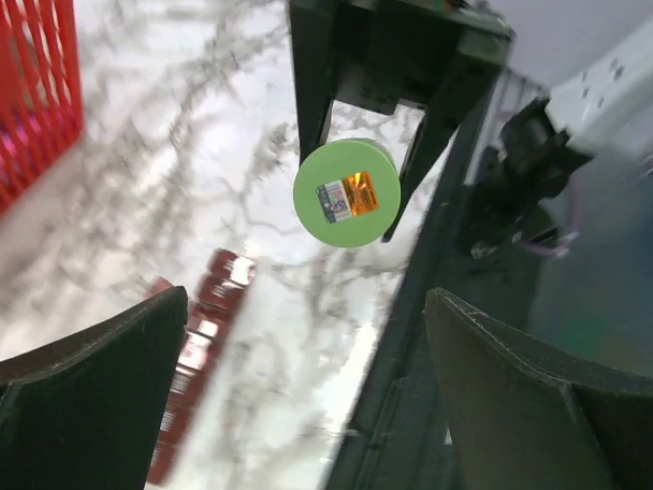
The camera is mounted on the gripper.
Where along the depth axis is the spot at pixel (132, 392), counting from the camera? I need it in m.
0.109 meters
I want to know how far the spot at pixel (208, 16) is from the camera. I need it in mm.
592 millimeters
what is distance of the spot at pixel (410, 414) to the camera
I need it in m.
0.400 meters
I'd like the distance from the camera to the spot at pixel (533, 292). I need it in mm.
507 millimeters
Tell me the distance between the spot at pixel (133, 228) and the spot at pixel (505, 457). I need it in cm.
40.2 centimeters
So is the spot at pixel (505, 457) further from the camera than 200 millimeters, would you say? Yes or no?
No
